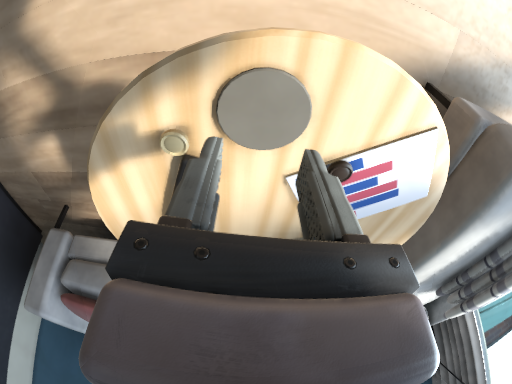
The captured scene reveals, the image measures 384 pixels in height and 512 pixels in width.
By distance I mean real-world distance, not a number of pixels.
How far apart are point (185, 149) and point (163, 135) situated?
0.028 metres

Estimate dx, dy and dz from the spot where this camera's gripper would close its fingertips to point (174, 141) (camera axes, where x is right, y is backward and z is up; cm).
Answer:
(-8.6, -7.4, 3.1)

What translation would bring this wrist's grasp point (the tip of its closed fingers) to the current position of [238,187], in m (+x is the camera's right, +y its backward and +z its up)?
(-0.025, -0.142, -0.014)

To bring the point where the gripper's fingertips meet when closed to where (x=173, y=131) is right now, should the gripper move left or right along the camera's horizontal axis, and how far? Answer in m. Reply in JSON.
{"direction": "left", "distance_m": 0.086}

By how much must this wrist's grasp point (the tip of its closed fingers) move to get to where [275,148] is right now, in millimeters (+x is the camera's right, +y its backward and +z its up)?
(17, -88, 25)

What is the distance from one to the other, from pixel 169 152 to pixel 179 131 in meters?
0.028

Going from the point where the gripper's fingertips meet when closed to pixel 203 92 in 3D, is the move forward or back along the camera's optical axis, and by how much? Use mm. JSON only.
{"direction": "forward", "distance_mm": 43}

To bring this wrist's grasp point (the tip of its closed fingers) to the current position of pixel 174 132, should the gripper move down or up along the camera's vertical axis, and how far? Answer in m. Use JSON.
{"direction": "up", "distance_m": 0.039}

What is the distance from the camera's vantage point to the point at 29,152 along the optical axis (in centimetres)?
70.0

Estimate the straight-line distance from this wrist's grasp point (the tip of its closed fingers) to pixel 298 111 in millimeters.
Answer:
85

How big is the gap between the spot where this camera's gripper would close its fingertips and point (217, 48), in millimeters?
103

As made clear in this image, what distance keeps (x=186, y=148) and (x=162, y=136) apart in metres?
0.028

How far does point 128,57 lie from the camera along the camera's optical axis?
0.499m

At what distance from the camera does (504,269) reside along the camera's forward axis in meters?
0.432

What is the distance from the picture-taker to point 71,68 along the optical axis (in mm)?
484

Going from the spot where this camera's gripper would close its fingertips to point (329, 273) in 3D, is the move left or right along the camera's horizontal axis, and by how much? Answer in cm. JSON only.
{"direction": "right", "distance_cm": 1.7}

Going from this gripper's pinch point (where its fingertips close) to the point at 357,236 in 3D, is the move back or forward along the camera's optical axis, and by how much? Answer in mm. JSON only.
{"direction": "back", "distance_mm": 66}

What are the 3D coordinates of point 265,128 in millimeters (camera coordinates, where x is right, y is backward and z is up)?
(9, -221, 61)

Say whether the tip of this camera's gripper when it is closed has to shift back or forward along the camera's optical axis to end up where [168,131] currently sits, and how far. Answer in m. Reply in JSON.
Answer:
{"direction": "forward", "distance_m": 0.067}

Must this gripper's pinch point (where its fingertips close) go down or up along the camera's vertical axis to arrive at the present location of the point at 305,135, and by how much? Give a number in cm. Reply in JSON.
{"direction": "up", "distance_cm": 3.8}
